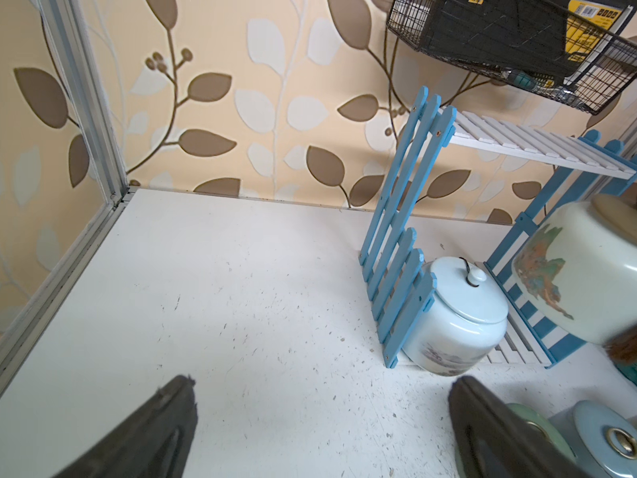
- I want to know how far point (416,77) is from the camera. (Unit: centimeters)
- I'd say 51.7 cm.
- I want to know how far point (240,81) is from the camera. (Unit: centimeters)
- I'd say 48.3 cm.
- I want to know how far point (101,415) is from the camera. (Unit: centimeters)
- I'd say 27.8 cm.
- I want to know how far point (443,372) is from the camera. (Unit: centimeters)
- I'd say 33.7 cm.
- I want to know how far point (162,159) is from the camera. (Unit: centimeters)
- I'd say 55.0 cm.
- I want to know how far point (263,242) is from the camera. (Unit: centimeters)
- I'd say 50.7 cm.
